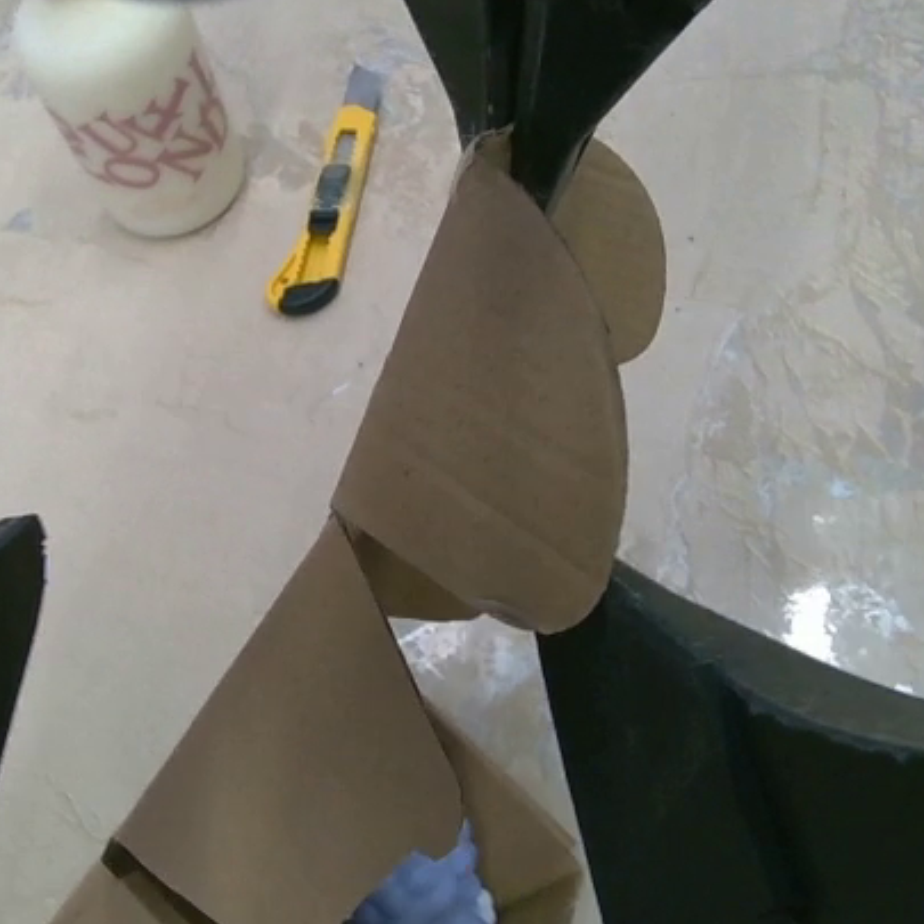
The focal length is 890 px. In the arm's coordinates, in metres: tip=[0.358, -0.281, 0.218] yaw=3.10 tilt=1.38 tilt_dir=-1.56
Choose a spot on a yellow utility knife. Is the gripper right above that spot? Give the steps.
Yellow utility knife: at (306, 286)
Where the gripper would land: (436, 744)
Offset right in the image ≈ -0.046 m
Offset up in the image ≈ 0.200 m
Image right, in the arm's axes = (cos(yaw), sin(yaw)) = (cos(3.10), sin(3.10)) = (-0.999, 0.042)
Image up, in the arm's axes = (-sin(yaw), cos(yaw)) = (-0.042, -0.999)
Move = offset right × image right + offset up × image up = -0.046 × (-0.999, 0.042) + 0.200 × (-0.042, -0.999) = (0.038, -0.202) m
Goal = tip + move = (0.358, -0.281) + (0.038, -0.202) = (0.396, -0.483) m
Distance to move = √(0.038² + (-0.202)²) = 0.206 m
Lined up (within 0.02 m)? 0.206 ≥ 0.02, so no
